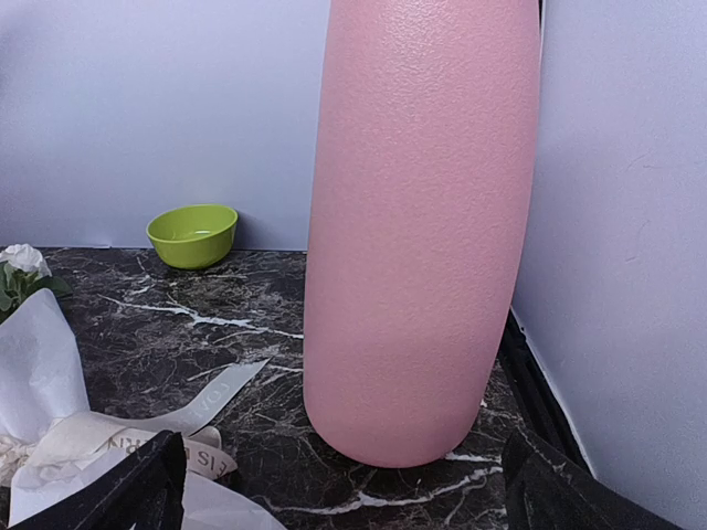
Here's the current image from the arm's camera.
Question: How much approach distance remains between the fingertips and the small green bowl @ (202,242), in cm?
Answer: 29.9 cm

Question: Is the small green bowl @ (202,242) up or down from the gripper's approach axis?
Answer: down

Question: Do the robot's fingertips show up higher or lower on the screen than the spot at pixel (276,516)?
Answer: higher

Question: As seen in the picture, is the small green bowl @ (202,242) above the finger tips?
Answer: yes

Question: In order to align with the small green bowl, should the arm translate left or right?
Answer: left

